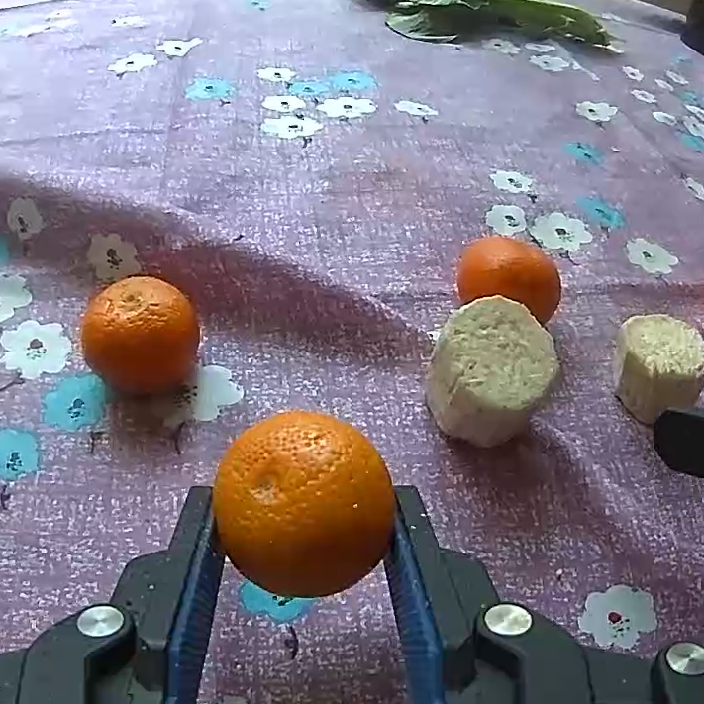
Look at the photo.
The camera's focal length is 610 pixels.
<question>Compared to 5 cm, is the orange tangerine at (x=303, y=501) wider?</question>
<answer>nope</answer>
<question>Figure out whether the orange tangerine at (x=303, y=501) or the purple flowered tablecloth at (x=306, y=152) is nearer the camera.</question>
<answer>orange tangerine</answer>
